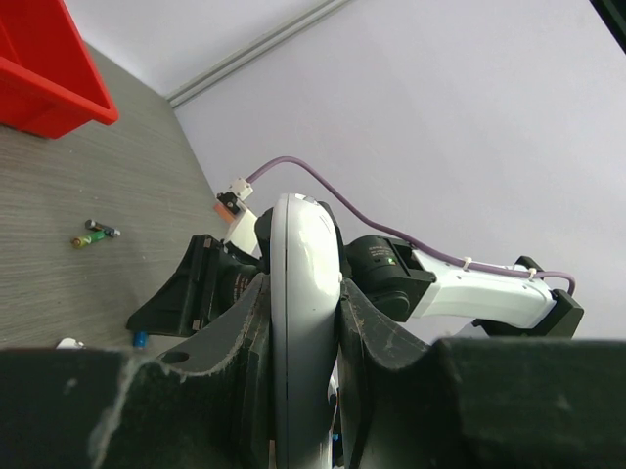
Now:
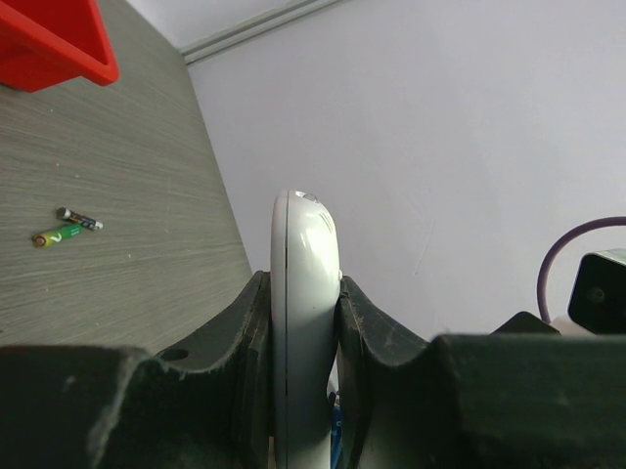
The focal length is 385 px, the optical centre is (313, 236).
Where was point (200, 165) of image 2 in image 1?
[194, 189]
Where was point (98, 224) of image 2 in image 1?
[116, 231]
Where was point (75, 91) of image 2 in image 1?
[87, 136]
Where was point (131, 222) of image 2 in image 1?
[142, 232]
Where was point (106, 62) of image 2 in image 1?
[108, 106]
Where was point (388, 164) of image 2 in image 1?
[359, 164]
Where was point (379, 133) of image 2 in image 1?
[347, 138]
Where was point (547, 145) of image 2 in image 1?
[494, 124]
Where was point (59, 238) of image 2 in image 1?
[89, 241]
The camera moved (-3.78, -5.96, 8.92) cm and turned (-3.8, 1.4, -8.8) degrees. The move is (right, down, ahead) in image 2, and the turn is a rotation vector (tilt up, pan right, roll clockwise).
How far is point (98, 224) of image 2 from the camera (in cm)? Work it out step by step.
Match in image 1: (116, 231)
Lens distortion: small
Corrected for the turn = (116, 231) rotated by (3.8, -1.4, 8.8) degrees = (108, 174)
Shift in y = 174 - 224 = -50 px
Pixels from centre = 174 - 236 = -62 px
Depth = (focal length * move down - pixels from centre * move ahead) / shift = (385 * (-5.96) - (-62) * 8.92) / (-50) = (-2294.6 - (-553.04)) / (-50) = -1741.56 / (-50) = 34.8 cm
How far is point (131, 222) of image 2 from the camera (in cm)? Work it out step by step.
Match in image 1: (142, 232)
Lens distortion: small
Corrected for the turn = (142, 232) rotated by (3.8, -1.4, 8.8) degrees = (134, 179)
Shift in y = 179 - 222 = -43 px
Pixels from centre = 179 - 236 = -57 px
Depth = (focal length * move down - pixels from centre * move ahead) / shift = (385 * (-5.96) - (-57) * 8.92) / (-43) = (-2294.6 - (-508.44)) / (-43) = -1786.16 / (-43) = 41.5 cm
